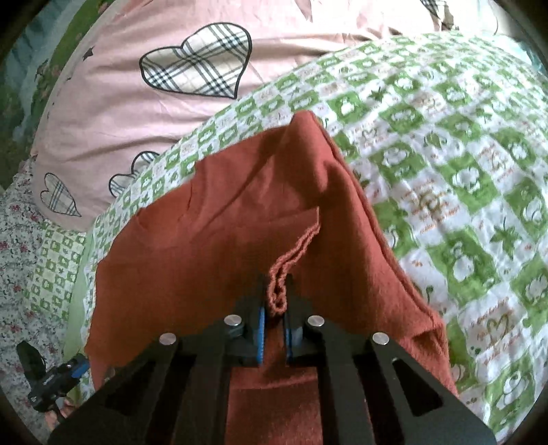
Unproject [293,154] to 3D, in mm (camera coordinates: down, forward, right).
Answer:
(-63, 180, 19)

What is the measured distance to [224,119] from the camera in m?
0.324

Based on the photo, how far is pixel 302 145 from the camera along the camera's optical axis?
171mm

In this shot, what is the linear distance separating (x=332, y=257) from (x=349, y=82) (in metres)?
0.223

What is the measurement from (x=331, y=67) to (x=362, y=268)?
30.2 centimetres

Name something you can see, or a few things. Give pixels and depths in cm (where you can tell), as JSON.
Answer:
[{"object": "rust-red small garment", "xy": [239, 219], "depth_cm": 20.4}, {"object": "green-and-white patterned bedsheet", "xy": [445, 178], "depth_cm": 11.0}, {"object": "floral fabric", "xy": [17, 246]}]

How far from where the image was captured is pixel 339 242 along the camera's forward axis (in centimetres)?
12.5

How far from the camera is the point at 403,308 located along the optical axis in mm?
82

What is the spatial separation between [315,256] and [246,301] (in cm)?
5.8

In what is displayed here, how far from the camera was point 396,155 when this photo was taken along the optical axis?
14.2 cm

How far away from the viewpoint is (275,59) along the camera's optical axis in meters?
0.290

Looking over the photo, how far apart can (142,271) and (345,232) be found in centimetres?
26.7

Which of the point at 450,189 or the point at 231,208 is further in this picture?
the point at 231,208

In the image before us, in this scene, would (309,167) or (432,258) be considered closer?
(432,258)

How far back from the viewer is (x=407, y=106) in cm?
15.3

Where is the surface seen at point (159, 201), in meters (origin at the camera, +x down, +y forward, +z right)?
(-0.037, 0.280, -0.167)

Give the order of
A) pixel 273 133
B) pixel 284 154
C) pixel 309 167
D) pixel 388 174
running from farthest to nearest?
pixel 273 133
pixel 284 154
pixel 309 167
pixel 388 174

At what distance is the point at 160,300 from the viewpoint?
20.5 cm
